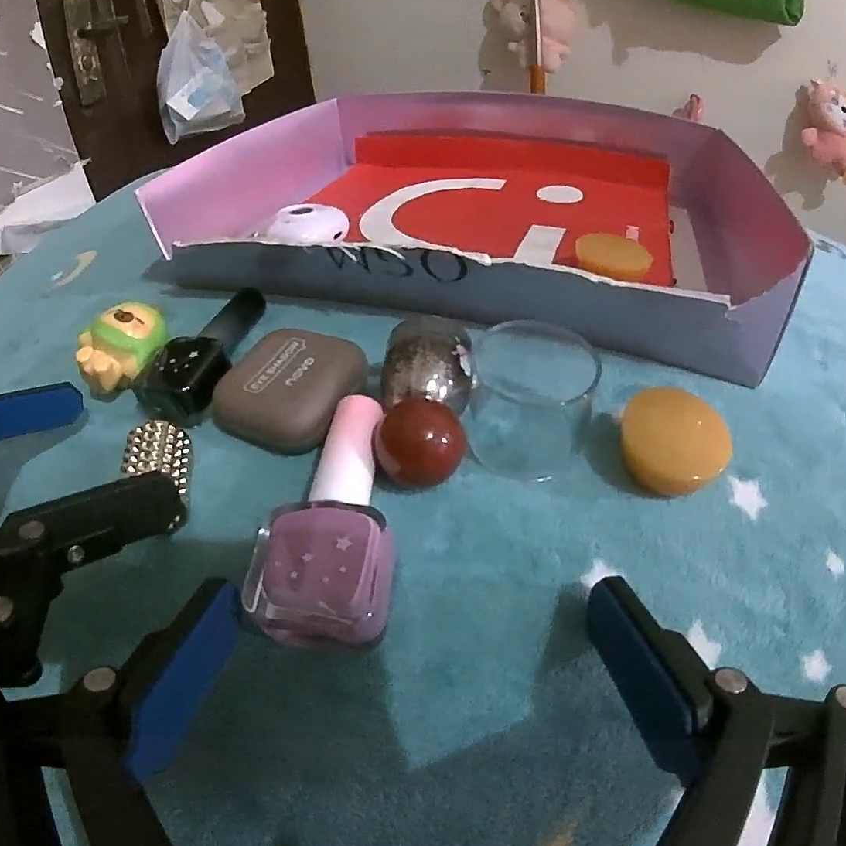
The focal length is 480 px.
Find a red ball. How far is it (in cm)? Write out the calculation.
Position in the image: (417, 441)
Endpoints: (374, 442), (465, 442)
Apparent size = 465 - 374 = 91 px
Physical size ~ 2.6 cm
Depth = focal length * physical size / apparent size = 480 * 2.6 / 91 = 13.7 cm
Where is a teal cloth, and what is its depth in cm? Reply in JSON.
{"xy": [465, 765], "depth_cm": 9.3}
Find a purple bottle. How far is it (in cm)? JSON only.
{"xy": [318, 577], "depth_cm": 10.9}
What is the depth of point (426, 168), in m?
0.332
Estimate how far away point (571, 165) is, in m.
0.290
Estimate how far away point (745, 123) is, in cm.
72.2
